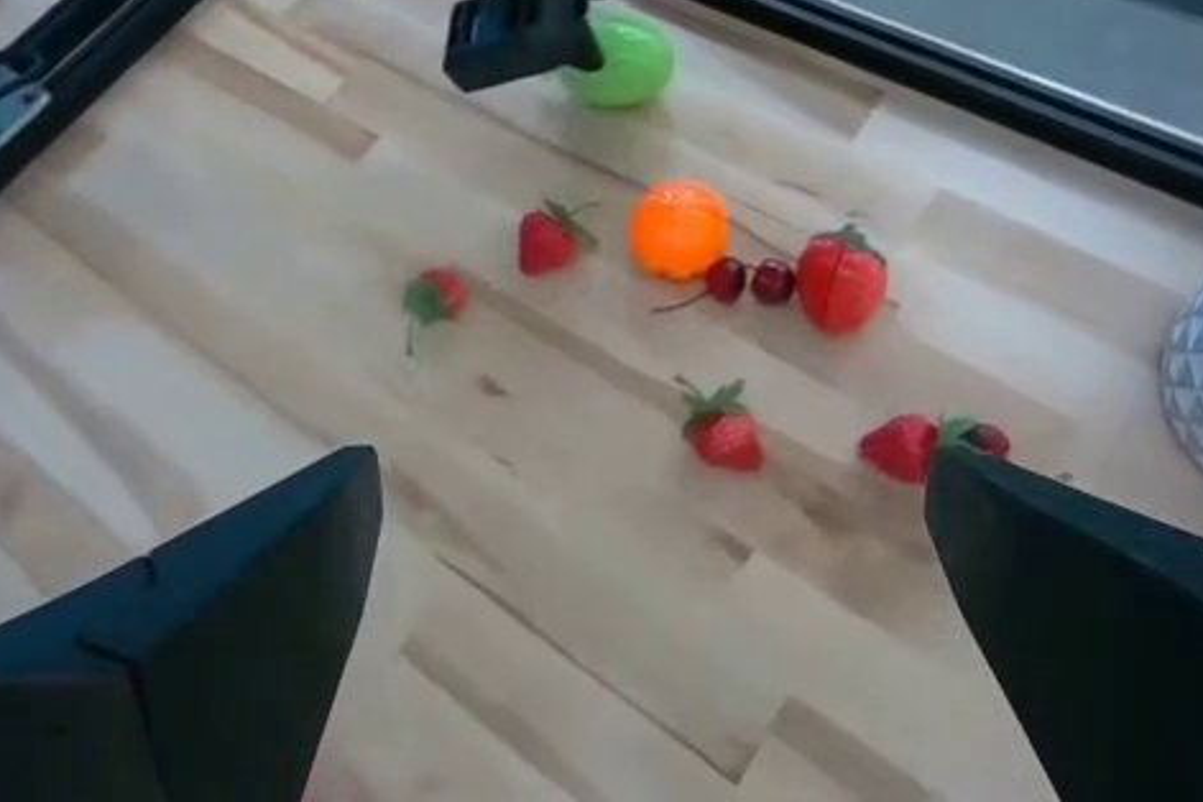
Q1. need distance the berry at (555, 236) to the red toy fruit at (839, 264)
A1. 145 millimetres

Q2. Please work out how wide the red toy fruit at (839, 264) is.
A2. 45 millimetres

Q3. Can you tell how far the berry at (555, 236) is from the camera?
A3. 439 millimetres

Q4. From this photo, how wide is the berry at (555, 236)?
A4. 36 millimetres

